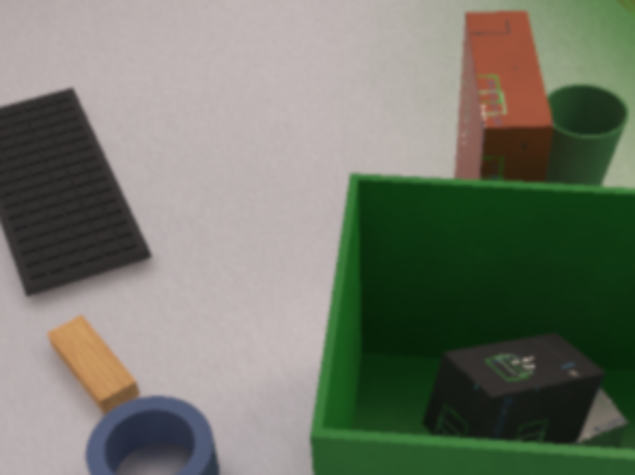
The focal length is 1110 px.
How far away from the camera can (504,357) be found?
87.2 cm

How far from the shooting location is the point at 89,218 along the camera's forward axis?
1.172 m

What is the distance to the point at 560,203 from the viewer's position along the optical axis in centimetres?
88.2

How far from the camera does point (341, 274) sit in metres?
0.817

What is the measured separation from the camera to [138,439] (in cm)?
97.2

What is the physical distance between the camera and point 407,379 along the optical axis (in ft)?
3.339

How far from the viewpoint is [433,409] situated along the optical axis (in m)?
0.877

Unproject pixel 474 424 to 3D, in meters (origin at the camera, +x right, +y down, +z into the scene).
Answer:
(0.120, 0.143, 0.836)

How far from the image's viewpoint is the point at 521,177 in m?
0.979

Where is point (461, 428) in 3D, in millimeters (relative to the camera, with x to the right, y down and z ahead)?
(112, 149, 849)

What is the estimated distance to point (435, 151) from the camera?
125.3 cm
